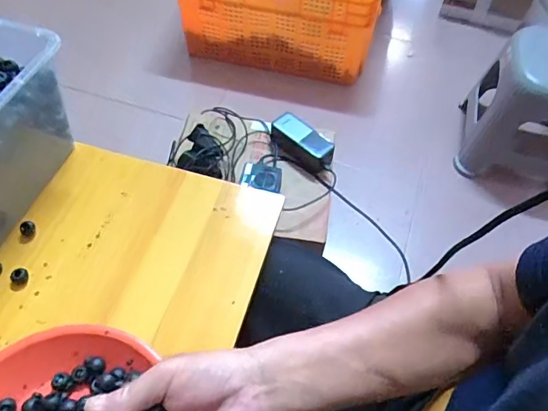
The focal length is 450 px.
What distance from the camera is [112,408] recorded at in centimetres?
31.3

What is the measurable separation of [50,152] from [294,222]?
422 mm

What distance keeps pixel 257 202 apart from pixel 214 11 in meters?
0.936

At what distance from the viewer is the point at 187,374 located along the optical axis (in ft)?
1.043

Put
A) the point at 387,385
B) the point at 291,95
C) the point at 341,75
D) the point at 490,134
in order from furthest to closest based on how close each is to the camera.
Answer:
1. the point at 291,95
2. the point at 341,75
3. the point at 490,134
4. the point at 387,385

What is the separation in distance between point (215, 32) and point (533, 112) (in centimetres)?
88.9

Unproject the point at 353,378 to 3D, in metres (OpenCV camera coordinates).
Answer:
(0.061, 0.131, 0.341)

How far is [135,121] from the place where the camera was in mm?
1314

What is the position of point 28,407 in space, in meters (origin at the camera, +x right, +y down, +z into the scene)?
(-0.204, 0.168, 0.386)

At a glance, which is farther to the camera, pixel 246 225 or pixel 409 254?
pixel 409 254

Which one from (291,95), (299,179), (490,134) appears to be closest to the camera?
(299,179)

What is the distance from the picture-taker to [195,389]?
316 mm

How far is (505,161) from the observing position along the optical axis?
120.3 cm

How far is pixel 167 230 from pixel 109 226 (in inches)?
2.41

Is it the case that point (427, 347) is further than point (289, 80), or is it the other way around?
point (289, 80)

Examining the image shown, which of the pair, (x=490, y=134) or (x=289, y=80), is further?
(x=289, y=80)

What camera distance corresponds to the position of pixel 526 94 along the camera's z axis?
1.026 metres

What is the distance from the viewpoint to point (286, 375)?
33.0 centimetres

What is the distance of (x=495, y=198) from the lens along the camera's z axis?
4.078 ft

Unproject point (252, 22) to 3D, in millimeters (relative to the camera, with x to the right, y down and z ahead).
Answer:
(-58, -511, 1253)

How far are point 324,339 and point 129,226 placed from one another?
26.3cm

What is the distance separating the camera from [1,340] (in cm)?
42.9

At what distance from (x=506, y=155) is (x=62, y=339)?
115.9 centimetres
